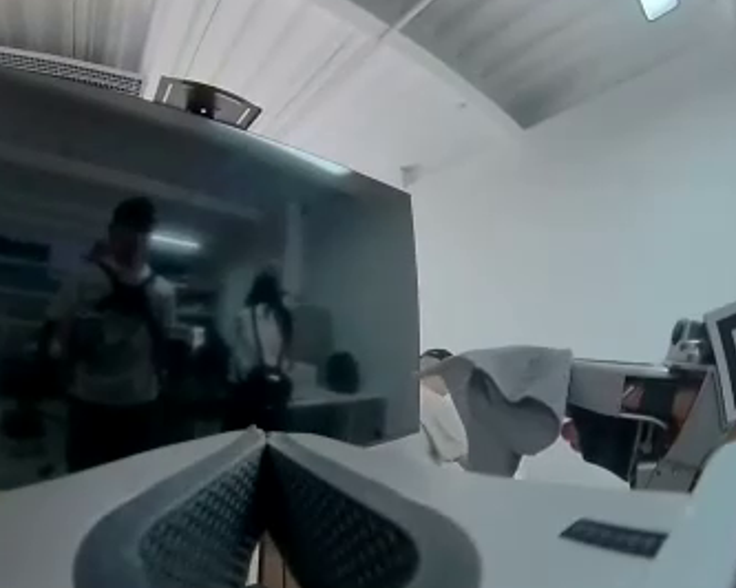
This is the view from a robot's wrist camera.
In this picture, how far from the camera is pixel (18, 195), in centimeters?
I'd say 36.8 cm.
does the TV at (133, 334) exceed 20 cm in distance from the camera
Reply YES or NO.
YES
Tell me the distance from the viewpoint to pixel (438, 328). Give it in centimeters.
Maybe 315.0 cm.
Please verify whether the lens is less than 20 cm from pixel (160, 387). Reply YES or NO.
NO
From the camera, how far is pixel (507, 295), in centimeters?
It's about 276.3 cm away.
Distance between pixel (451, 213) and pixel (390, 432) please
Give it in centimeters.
Around 257.2 cm, point to point.
